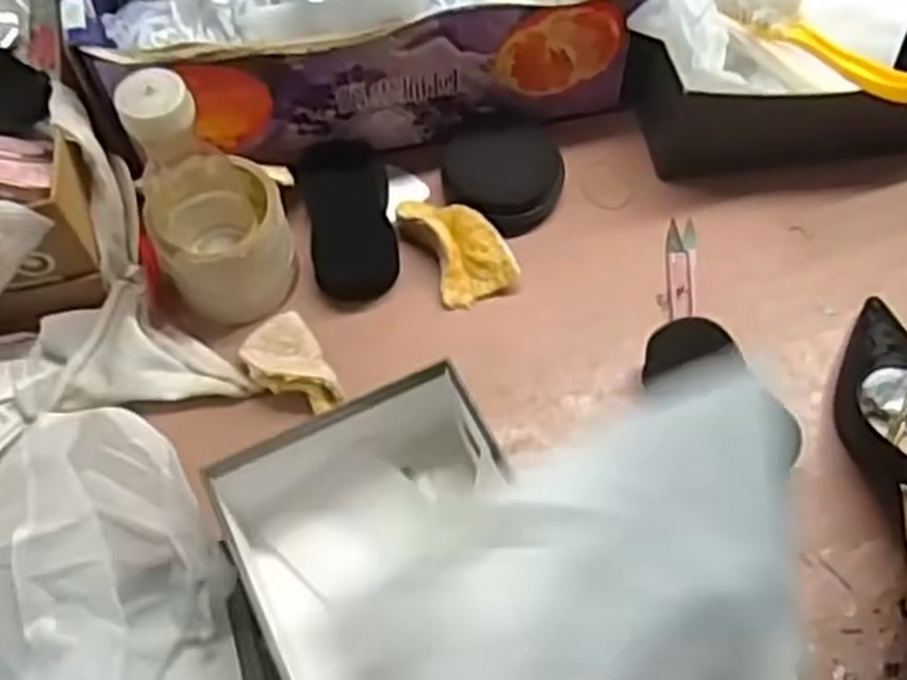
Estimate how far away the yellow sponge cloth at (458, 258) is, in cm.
67.2
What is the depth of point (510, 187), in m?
0.680
